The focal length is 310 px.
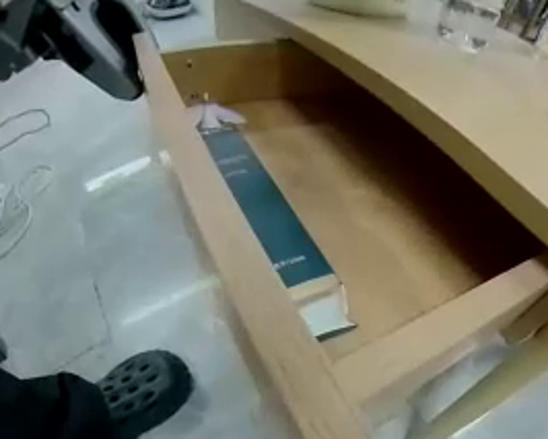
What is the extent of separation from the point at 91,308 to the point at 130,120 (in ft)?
2.586

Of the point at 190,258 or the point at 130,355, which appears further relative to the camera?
the point at 190,258

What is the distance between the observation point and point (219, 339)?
54.6 cm

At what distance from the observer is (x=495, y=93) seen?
217 millimetres

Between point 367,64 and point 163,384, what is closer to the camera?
point 367,64

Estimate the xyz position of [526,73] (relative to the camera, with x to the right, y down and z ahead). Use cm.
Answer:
(26.0, -19.1, 29.2)

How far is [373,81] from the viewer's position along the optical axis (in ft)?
0.702

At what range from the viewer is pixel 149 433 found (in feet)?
1.421

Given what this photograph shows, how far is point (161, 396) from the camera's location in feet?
1.396

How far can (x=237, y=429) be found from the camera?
0.427 m

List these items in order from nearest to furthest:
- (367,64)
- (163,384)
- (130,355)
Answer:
(367,64) < (163,384) < (130,355)

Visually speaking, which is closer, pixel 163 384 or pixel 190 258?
pixel 163 384

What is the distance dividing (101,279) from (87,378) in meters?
0.215

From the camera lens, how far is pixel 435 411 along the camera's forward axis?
16.16 inches

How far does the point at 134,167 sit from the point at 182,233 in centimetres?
34.3

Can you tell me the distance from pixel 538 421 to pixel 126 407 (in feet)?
2.377

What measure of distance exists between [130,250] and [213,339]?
1.009 ft

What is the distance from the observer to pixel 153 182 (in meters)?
0.898

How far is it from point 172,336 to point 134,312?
10.2cm

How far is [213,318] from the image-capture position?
22.77 inches

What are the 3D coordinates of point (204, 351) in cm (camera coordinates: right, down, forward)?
(-13.0, 22.0, 53.0)

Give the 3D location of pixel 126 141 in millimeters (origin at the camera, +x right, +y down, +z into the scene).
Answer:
(-476, -268, 1084)

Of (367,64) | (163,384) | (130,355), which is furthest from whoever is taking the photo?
(130,355)
